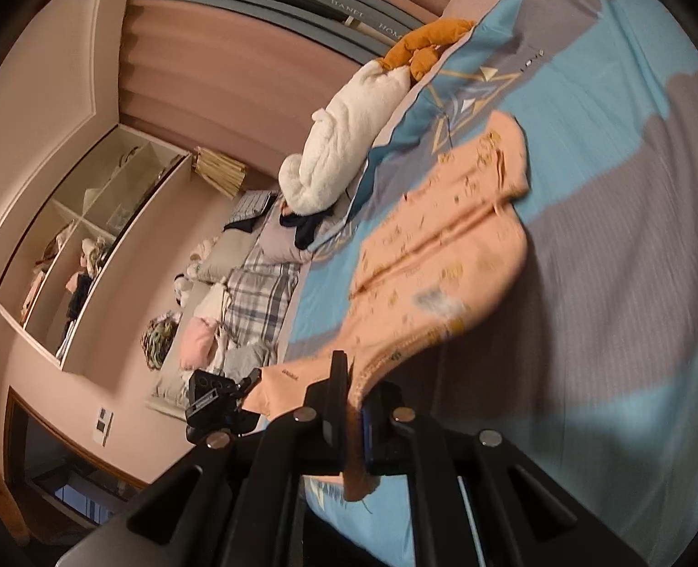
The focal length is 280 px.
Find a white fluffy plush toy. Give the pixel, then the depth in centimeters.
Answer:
[342, 141], 65.0 centimeters

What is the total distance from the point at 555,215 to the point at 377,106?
1.962ft

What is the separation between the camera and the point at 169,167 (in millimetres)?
1474

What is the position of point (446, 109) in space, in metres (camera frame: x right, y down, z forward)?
(0.195, -0.353, 0.462)

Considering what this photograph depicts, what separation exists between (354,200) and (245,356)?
621 mm

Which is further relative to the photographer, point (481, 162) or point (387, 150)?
point (387, 150)

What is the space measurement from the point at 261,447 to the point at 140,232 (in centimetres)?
181.4

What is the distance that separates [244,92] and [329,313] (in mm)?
1406

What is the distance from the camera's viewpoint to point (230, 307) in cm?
110.3

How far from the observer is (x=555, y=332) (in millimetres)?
142

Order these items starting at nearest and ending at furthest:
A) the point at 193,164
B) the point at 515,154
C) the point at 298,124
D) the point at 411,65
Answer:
the point at 515,154 → the point at 411,65 → the point at 298,124 → the point at 193,164

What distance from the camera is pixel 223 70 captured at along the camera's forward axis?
1.096 meters

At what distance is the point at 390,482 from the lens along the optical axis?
0.671ft

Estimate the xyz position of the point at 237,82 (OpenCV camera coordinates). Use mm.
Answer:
(-618, -1115, 1162)

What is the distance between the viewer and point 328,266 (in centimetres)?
79.1

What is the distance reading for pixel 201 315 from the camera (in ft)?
3.724

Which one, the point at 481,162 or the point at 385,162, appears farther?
the point at 385,162

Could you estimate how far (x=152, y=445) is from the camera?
1.048 meters
